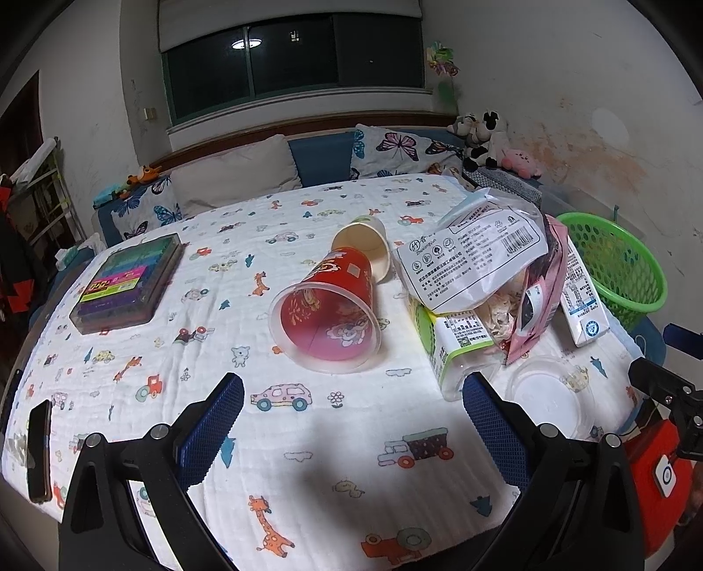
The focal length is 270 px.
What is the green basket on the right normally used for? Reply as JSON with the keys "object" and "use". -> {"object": "green basket", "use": "holding or carrying items"}
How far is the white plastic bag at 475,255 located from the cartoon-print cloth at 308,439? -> 18.9 centimeters
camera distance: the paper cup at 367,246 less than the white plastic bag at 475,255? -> no
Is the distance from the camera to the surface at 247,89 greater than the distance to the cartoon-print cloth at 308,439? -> yes
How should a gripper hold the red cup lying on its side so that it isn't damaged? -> Gently, without squeezing hard
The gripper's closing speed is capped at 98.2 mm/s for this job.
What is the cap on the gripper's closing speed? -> 98.2 mm/s
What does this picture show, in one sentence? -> A two-jawed gripper faces a table covered with a printed cloth, holding cups, packaging, a phone and a plastic case, with cushions and soft toys behind it.
